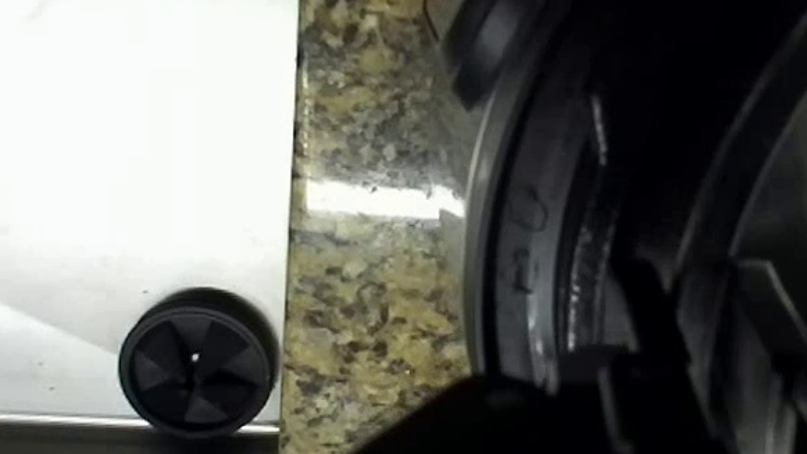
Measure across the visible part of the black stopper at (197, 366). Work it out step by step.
Real size ≈ 8.3 cm
Edges: (197, 289), (197, 436)
Apparent size = 436 − 289 = 147 px
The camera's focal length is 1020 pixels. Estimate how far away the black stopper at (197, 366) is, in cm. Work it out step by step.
Depth = focal length × real size ÷ apparent size = 1020 × 8.3 ÷ 147 = 57.6 cm
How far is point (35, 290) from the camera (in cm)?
56.3
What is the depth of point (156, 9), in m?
0.515
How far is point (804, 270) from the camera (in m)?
0.321
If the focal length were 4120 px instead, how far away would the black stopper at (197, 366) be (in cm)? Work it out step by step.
Depth = focal length × real size ÷ apparent size = 4120 × 8.3 ÷ 147 = 232.6 cm
